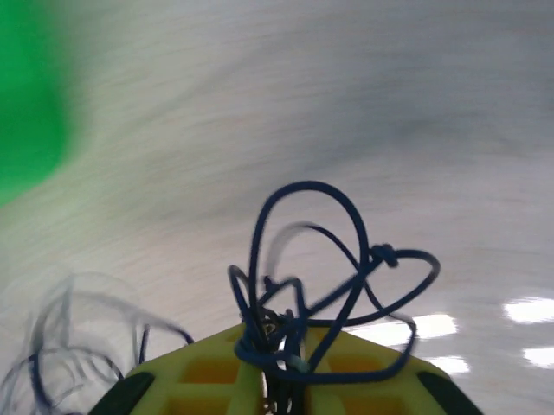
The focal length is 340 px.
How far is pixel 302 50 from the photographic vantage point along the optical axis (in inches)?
6.29

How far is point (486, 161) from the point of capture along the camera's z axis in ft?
0.452

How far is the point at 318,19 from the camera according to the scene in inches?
6.08

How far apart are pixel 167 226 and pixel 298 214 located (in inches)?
3.40

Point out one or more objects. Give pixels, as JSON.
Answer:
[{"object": "dark blue cable", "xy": [303, 260]}]

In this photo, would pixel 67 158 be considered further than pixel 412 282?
Yes

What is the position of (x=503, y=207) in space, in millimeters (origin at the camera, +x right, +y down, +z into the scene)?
(93, -1, 138)

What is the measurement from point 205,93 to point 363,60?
0.084m

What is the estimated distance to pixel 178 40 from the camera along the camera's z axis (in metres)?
0.185

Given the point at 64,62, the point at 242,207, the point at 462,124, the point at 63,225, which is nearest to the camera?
the point at 462,124

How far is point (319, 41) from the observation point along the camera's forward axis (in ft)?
0.512

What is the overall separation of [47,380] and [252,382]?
321mm

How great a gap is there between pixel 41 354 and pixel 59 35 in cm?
25.4

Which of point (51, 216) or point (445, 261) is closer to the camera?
point (445, 261)

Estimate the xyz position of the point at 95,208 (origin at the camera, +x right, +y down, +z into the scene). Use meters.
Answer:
(-0.126, -0.002, 0.232)

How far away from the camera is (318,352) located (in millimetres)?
69

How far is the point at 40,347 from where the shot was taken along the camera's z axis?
0.936ft

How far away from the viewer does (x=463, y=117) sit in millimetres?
138
